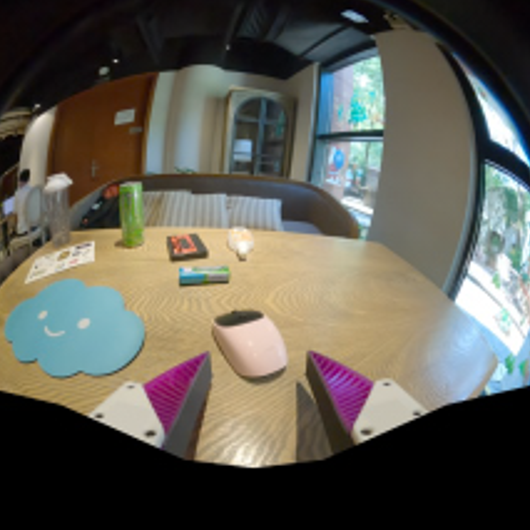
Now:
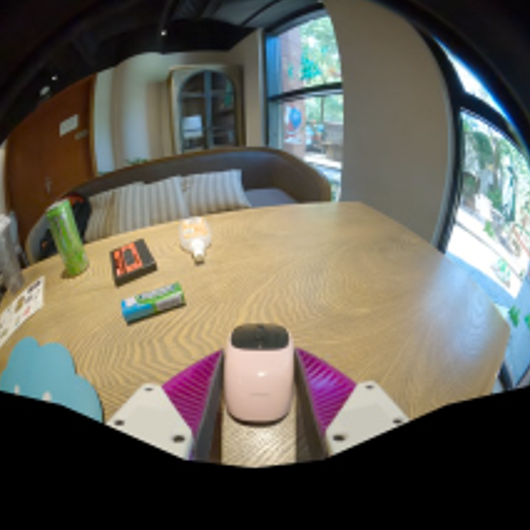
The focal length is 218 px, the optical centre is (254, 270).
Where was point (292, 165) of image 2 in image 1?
[328, 204]
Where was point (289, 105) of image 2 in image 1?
[335, 146]
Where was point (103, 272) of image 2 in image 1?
[158, 250]
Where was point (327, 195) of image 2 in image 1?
[354, 234]
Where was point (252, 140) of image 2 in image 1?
[296, 174]
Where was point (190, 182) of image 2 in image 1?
[234, 202]
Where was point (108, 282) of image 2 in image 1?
[163, 257]
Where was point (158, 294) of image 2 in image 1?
[210, 269]
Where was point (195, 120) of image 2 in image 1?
[246, 144]
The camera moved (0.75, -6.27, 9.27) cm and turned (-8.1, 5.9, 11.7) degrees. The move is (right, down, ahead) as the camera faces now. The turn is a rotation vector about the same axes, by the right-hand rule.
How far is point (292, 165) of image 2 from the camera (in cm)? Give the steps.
In image 1: (328, 204)
Lens distortion: too large to triangulate
Estimated depth ≈ 118.2 cm
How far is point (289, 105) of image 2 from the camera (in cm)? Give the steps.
In image 1: (335, 146)
Lens distortion: too large to triangulate
Estimated depth ≈ 158.0 cm
